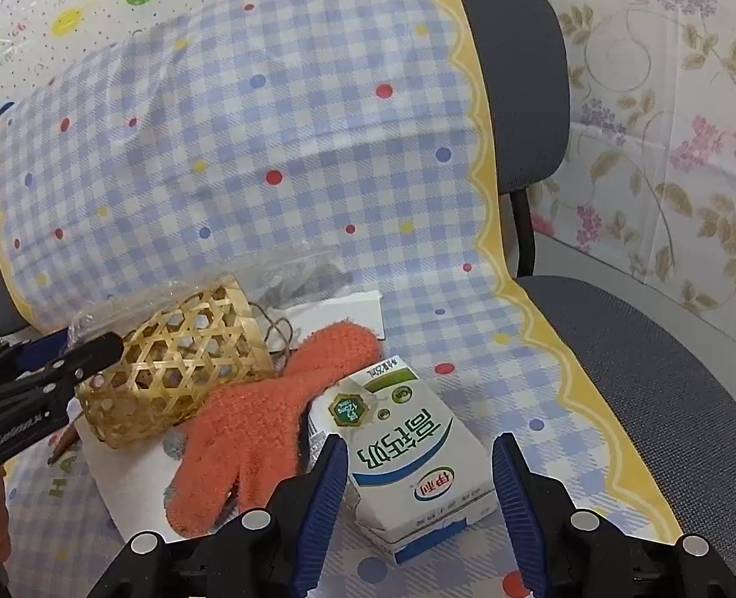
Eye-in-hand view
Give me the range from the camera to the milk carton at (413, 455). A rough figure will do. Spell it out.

eighteen centimetres

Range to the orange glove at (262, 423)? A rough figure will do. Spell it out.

twenty-one centimetres

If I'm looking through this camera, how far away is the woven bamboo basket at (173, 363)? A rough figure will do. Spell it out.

twenty-two centimetres

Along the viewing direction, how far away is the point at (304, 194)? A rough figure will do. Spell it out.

thirty-six centimetres

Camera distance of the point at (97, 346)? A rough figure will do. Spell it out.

eighteen centimetres

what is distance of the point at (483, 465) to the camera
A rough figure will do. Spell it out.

sixteen centimetres

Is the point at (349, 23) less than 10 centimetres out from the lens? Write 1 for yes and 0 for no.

0

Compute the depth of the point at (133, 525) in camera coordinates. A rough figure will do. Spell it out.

eighteen centimetres

